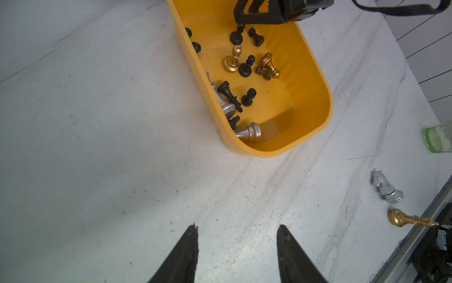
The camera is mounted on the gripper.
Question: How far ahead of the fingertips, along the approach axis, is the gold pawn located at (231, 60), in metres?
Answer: About 0.193 m.

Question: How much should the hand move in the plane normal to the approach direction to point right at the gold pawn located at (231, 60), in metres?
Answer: Left: 0.001 m and up: 0.082 m.

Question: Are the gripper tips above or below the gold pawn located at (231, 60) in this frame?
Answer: Below.

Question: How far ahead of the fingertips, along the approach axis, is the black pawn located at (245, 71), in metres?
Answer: About 0.198 m.

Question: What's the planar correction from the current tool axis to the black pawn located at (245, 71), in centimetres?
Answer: Right: 2.1 cm and up: 6.8 cm.

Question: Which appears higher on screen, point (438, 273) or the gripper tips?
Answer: The gripper tips.

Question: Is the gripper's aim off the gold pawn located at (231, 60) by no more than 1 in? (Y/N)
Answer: N.

